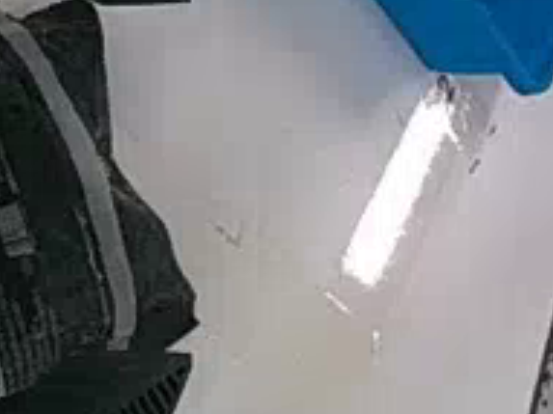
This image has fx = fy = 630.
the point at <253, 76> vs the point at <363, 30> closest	The point at <253, 76>
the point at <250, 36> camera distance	313 millimetres
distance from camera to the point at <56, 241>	203 millimetres
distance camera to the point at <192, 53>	294 millimetres
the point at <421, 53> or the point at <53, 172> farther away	The point at <421, 53>
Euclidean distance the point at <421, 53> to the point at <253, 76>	125 millimetres
